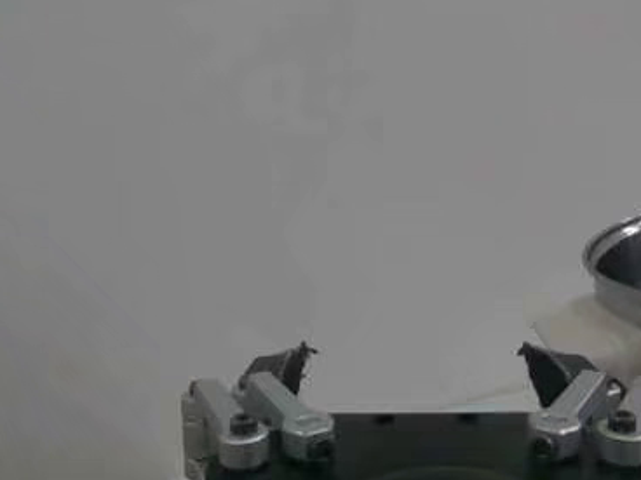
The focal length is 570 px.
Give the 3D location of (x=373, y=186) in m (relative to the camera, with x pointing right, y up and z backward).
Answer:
(0.058, 0.057, -0.614)

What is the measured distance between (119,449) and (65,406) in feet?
0.253

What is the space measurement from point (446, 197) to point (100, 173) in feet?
1.198

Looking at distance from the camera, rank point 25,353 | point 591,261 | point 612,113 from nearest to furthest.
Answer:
point 591,261, point 612,113, point 25,353

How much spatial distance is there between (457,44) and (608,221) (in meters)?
0.260

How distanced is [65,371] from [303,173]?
0.341 m

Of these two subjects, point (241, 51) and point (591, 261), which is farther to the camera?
point (241, 51)

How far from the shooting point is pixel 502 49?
581 mm

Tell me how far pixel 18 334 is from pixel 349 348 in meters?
0.357

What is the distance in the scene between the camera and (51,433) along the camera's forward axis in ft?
2.228

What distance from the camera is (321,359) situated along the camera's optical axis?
654 mm

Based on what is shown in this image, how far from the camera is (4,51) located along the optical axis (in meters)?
0.600

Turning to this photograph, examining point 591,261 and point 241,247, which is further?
point 241,247

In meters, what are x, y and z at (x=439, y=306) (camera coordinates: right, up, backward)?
(0.135, -0.075, -0.637)

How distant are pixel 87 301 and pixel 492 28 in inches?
20.44

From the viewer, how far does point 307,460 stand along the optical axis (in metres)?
0.147

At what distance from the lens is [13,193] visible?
0.627 meters

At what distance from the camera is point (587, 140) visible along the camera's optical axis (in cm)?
59.4

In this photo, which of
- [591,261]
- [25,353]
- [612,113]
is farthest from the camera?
[25,353]

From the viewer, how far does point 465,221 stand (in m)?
0.617

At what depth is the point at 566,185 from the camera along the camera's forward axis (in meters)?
0.604

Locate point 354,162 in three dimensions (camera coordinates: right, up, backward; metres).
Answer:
(0.038, 0.083, -0.610)

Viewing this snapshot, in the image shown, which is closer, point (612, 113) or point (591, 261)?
point (591, 261)
